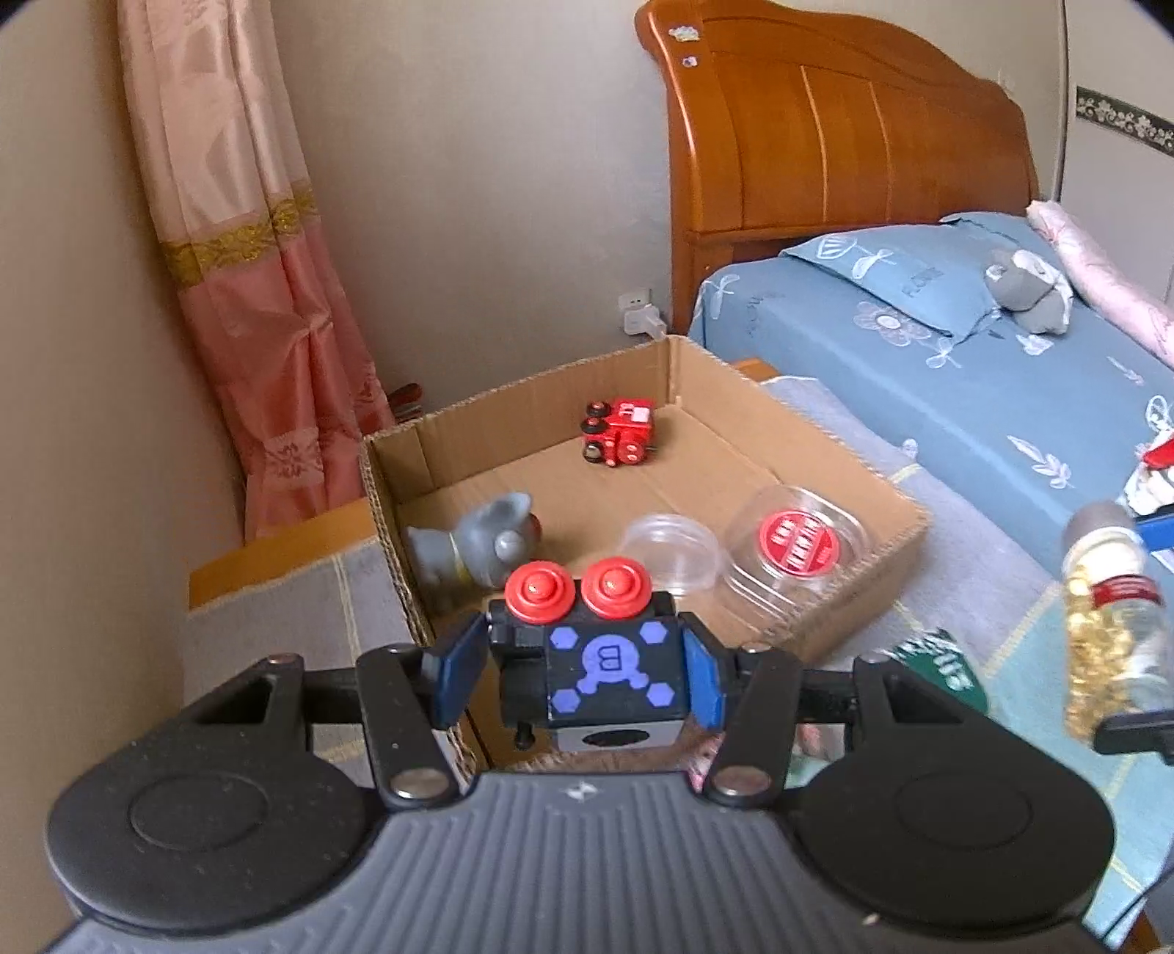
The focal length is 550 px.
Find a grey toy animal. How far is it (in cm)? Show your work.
Position in the image: (495, 538)
Edge pixels: (465, 515), (490, 588)
Span in pixels = √((490 - 465)² + (588 - 515)²) = 77 px
Physical span ≈ 4.2 cm
Depth = focal length × physical span / span in pixels = 550 × 4.2 / 77 = 30.0 cm
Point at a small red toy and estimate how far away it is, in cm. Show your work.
Position in the image: (617, 432)
Edge pixels: (583, 433), (653, 431)
Span in pixels = √((653 - 583)² + (433 - 431)²) = 70 px
Physical span ≈ 4.8 cm
Depth = focal length × physical span / span in pixels = 550 × 4.8 / 70 = 37.7 cm
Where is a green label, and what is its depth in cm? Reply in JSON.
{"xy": [935, 657], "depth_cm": 22.1}
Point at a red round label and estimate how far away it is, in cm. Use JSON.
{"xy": [797, 541], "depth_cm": 27.0}
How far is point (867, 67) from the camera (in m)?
0.92
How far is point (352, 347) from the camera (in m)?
0.80
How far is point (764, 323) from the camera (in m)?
0.89
